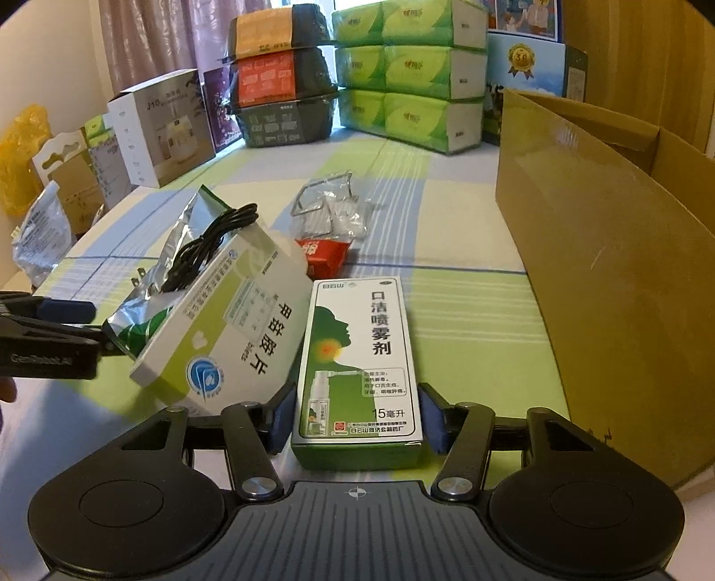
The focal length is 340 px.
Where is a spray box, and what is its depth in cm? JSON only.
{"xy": [358, 406], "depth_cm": 12.9}
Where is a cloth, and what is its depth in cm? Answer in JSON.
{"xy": [438, 229], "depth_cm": 30.2}
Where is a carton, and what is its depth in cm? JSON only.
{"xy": [447, 73], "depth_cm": 35.5}
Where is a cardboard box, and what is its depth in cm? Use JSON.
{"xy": [160, 119], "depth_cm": 40.7}
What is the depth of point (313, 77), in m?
0.449
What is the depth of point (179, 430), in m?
0.072
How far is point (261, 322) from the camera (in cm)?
17.7
